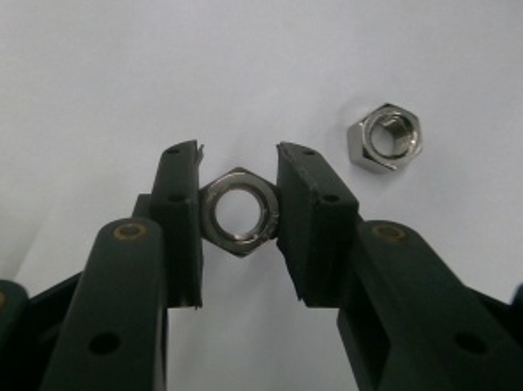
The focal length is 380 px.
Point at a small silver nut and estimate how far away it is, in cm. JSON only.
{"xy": [391, 118], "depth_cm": 12.9}
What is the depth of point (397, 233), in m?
0.078
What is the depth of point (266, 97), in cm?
13.8
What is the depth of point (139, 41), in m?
0.137
